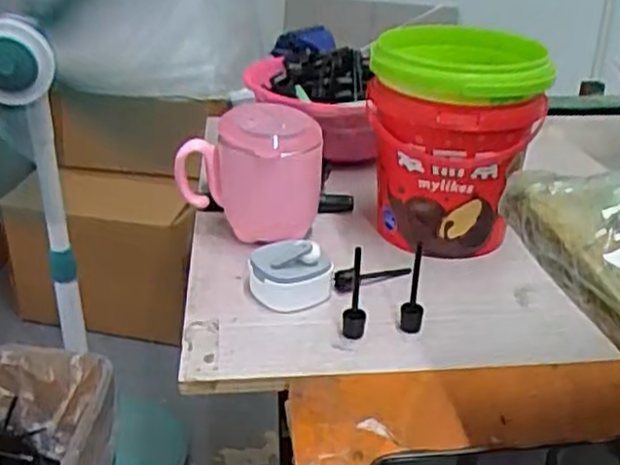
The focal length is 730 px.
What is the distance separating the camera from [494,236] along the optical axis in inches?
22.44

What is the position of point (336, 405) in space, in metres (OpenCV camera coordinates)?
(0.015, 0.098, 0.414)

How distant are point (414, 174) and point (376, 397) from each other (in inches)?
7.32

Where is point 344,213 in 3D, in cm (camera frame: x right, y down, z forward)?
(3.0, -1.7, 64.1)

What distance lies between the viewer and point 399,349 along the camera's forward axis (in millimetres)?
468

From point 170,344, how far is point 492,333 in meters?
1.31

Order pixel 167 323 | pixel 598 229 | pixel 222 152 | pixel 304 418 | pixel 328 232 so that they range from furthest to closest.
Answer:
1. pixel 167 323
2. pixel 328 232
3. pixel 222 152
4. pixel 304 418
5. pixel 598 229

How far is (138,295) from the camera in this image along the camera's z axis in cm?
165.7

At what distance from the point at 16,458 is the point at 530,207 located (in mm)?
738

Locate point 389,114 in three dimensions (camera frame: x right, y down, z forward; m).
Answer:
(0.059, -0.087, 0.539)

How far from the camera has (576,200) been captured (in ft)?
1.07

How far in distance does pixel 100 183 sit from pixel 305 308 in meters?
1.31

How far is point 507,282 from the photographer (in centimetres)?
53.3

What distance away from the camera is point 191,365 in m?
0.45

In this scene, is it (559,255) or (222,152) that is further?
(222,152)

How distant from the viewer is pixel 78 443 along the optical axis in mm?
759

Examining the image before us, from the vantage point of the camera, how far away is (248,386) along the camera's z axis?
0.44 metres

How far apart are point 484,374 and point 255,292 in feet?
0.55

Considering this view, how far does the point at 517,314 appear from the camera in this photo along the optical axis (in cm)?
50.4

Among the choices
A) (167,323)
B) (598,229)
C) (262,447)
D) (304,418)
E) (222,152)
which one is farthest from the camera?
(167,323)

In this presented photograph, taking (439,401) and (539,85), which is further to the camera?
(539,85)

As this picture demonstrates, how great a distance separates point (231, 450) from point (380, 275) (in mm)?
937

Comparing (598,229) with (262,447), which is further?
(262,447)
